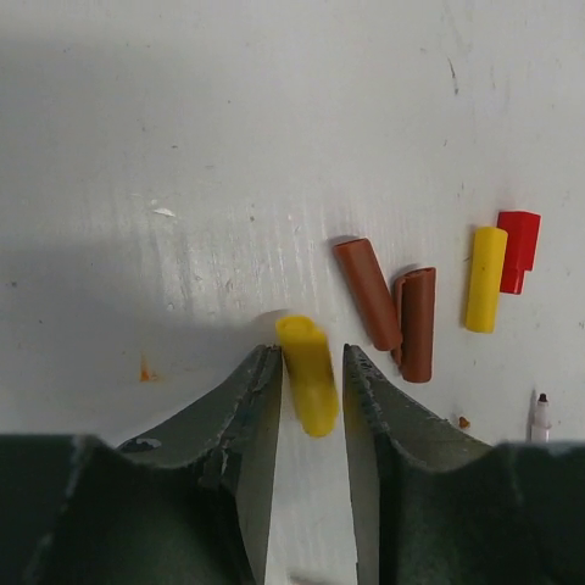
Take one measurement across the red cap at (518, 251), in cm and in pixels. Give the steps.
True size ≈ 3.4 cm
Opposite edges: (518, 211), (518, 294)
Size in the image = 294 - 211 = 83 px
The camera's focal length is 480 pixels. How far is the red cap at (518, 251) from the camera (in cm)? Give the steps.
Depth = focal length * true size / size in the image = 480 * 3.4 / 83 = 19.7 cm
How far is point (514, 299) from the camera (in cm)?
21.0
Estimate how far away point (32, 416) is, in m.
0.122
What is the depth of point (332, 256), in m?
0.161
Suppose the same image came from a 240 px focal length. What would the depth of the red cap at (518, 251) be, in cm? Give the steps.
Depth = focal length * true size / size in the image = 240 * 3.4 / 83 = 9.8 cm
